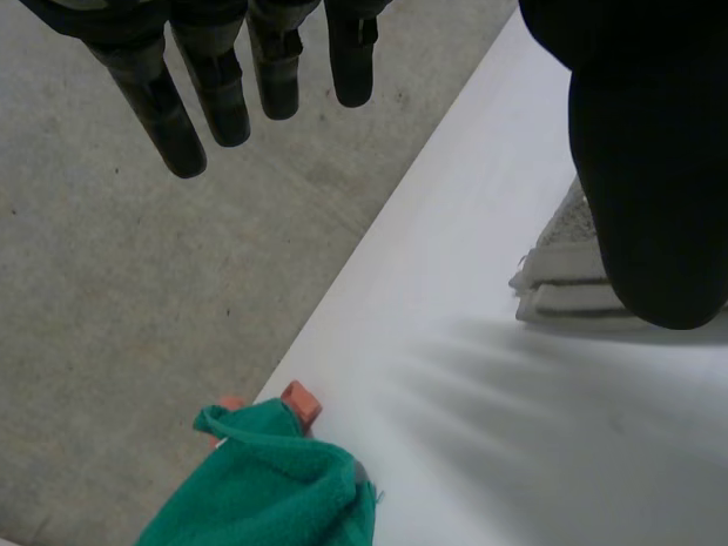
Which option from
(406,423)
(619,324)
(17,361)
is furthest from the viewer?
(17,361)

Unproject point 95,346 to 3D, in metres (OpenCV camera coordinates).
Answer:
(-0.337, 0.093, 0.576)

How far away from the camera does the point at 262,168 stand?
650 millimetres

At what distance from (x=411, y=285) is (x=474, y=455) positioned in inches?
8.20

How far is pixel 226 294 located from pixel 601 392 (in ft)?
1.720

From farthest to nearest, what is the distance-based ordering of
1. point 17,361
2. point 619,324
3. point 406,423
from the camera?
point 17,361 > point 406,423 > point 619,324

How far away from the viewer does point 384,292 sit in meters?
0.473

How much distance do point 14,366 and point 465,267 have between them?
54.3 cm

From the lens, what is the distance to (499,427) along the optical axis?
0.766 feet

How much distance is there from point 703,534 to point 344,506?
0.183 metres

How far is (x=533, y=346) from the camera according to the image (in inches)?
9.82

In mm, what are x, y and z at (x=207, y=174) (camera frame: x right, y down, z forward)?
(-211, -133, 623)

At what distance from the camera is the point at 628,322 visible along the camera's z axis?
0.209m

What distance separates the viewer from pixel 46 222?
55.7cm

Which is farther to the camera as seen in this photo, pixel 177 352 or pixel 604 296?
pixel 177 352

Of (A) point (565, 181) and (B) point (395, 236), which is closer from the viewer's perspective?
(A) point (565, 181)

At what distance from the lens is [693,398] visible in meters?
0.166

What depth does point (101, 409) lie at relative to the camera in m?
0.580

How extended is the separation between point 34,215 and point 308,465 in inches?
18.72

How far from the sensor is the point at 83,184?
0.571 meters

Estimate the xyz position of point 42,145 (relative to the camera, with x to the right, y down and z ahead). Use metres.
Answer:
(-0.388, -0.155, 0.555)

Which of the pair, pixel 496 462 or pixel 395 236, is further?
pixel 395 236

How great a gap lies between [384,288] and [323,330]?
12.6cm
